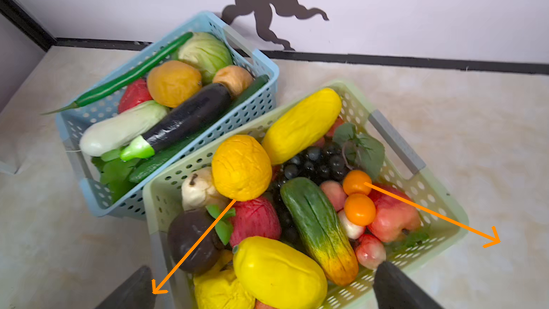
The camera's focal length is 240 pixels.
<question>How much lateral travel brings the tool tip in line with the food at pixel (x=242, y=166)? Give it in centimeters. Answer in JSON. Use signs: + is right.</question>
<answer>{"right_cm": -2.2}</answer>
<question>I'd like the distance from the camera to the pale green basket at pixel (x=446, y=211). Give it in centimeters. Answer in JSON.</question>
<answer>{"value_cm": 23.5}</answer>
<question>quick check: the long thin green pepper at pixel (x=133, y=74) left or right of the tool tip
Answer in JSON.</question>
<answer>{"value": "left"}</answer>
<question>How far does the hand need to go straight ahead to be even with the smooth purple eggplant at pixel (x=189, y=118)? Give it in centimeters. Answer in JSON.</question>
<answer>{"value_cm": 22.6}</answer>
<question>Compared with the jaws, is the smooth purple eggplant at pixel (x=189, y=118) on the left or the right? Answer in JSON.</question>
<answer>{"value": "left"}</answer>
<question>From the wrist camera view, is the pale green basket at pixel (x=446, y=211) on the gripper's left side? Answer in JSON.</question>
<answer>{"value": false}</answer>
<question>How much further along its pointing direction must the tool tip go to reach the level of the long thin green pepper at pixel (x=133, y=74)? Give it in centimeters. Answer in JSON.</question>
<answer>{"value_cm": 32.4}</answer>
